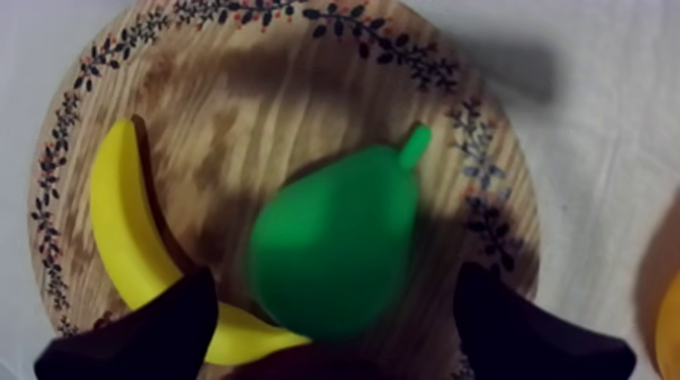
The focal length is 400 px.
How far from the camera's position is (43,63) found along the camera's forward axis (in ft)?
0.658

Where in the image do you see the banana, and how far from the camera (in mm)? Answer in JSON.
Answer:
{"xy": [121, 233], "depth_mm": 163}

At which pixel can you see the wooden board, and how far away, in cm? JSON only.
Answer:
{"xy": [284, 92], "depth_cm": 18.1}

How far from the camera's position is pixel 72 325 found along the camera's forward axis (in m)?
0.205

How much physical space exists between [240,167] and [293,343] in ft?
0.295

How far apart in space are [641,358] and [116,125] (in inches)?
12.90

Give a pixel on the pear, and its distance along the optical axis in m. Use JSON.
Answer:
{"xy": [334, 244], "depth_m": 0.134}

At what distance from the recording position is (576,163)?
174mm

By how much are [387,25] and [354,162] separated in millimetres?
68

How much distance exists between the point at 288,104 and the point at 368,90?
39mm

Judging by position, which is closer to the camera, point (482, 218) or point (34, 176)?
point (482, 218)

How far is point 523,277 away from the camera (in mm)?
165

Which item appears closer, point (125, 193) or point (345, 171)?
point (345, 171)

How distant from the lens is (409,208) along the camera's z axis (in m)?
0.148

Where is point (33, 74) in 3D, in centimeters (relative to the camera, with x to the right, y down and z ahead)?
(-22.5, -8.3, 20.2)

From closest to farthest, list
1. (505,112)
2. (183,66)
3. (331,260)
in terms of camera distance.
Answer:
1. (331,260)
2. (505,112)
3. (183,66)

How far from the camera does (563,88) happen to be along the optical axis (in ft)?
0.566

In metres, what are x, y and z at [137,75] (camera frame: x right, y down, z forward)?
(-0.118, -0.064, 0.186)

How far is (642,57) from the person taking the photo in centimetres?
16.6

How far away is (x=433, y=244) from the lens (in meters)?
0.174
